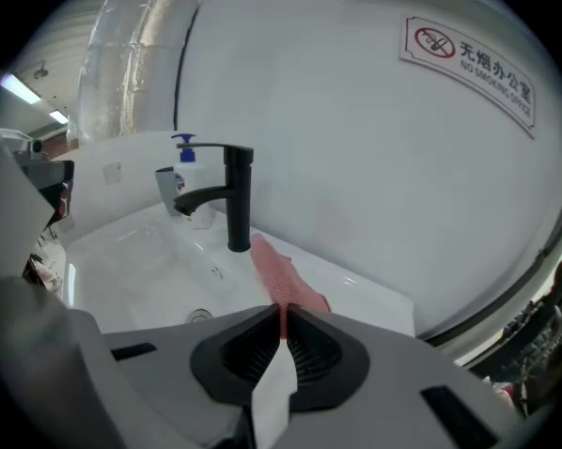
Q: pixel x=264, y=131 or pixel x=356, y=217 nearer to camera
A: pixel x=356, y=217
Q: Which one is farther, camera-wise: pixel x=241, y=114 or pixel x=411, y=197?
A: pixel x=241, y=114
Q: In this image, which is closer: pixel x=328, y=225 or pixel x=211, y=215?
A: pixel x=328, y=225
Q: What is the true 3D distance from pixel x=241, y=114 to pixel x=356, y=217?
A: 12.8 inches
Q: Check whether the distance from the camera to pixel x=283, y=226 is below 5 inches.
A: no
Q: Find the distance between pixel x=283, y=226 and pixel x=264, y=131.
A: 8.0 inches
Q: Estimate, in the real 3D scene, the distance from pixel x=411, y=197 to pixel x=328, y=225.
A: 5.8 inches
